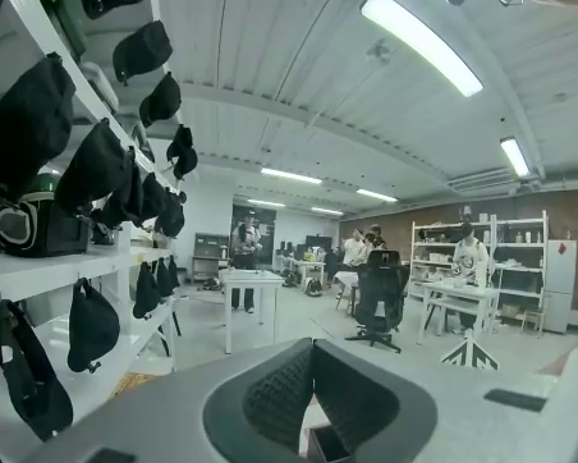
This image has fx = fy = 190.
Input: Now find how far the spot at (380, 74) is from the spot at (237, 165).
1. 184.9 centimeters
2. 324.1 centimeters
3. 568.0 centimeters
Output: 2
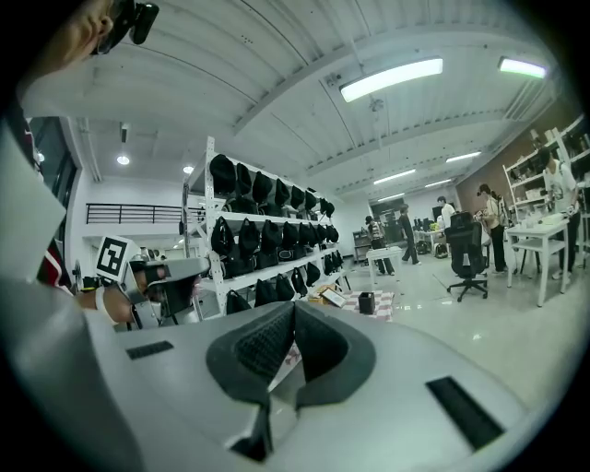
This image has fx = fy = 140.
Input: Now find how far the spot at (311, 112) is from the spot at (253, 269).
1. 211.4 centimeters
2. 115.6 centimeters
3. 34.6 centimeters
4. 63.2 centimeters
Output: 1
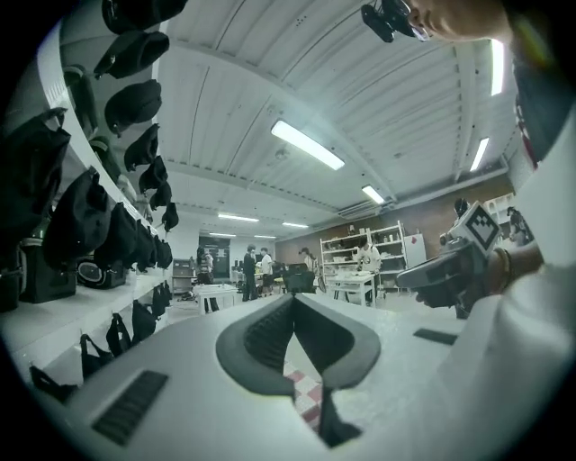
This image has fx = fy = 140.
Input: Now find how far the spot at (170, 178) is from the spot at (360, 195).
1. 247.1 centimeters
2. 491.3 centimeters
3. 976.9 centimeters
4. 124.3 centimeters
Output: 2
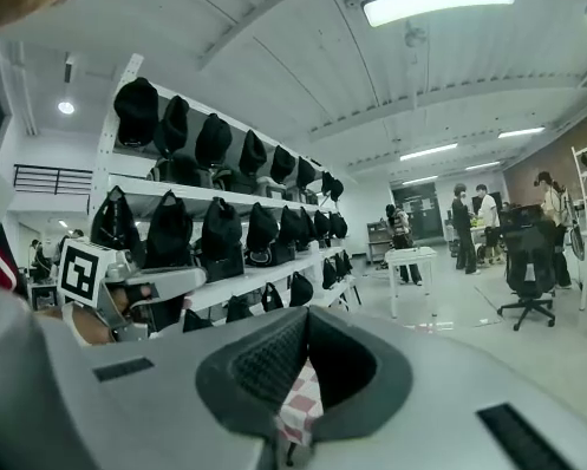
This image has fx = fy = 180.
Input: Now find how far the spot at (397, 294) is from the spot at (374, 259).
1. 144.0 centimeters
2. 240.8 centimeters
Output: 2
